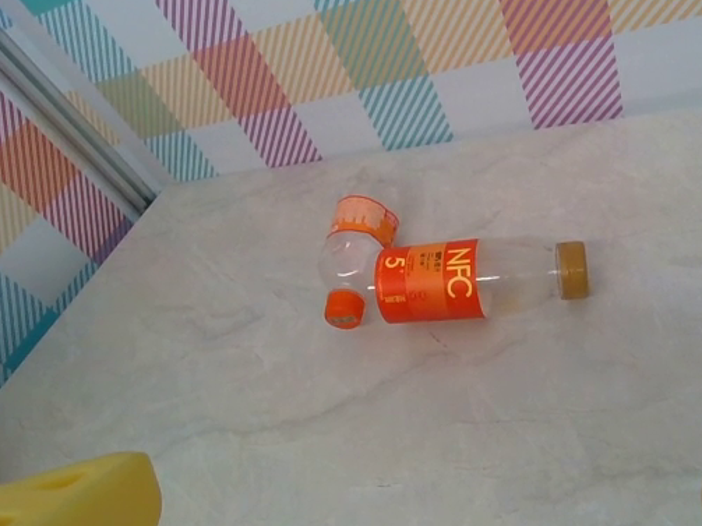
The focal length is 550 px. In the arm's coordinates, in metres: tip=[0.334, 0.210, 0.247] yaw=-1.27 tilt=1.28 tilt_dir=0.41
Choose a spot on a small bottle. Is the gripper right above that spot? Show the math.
Small bottle: at (366, 223)
Where the gripper would land: below the image
Offset right in the image ~ -0.119 m
Offset up in the image ~ 0.320 m
Image right, in the arm's axes = (cos(yaw), sin(yaw)) = (cos(-1.27), sin(-1.27)) = (0.296, -0.955)
Image up, in the arm's axes = (-sin(yaw), cos(yaw)) = (0.955, 0.296)
Move = offset right * image right + offset up * image up = -0.119 * (0.296, -0.955) + 0.320 * (0.955, 0.296) = (0.270, 0.208) m
New position = tip + move = (0.334, 0.210) + (0.270, 0.208) = (0.604, 0.418) m
Distance to move = sqrt(0.270**2 + 0.208**2) = 0.341 m
Lined up (within 0.02 m)? 0.341 >= 0.02, so no
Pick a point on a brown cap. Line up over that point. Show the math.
Brown cap: at (571, 251)
Where the gripper would land: below the image
Offset right in the image ~ 0.036 m
Offset up in the image ~ 0.236 m
Image right, in the arm's axes = (cos(yaw), sin(yaw)) = (cos(-1.27), sin(-1.27)) = (0.296, -0.955)
Image up, in the arm's axes = (-sin(yaw), cos(yaw)) = (0.955, 0.296)
Move = offset right * image right + offset up * image up = 0.036 * (0.296, -0.955) + 0.236 * (0.955, 0.296) = (0.236, 0.035) m
New position = tip + move = (0.334, 0.210) + (0.236, 0.035) = (0.570, 0.245) m
Distance to move = sqrt(0.236**2 + 0.035**2) = 0.239 m
Lined up before the move (within 0.02 m)? 0.239 >= 0.02, so no
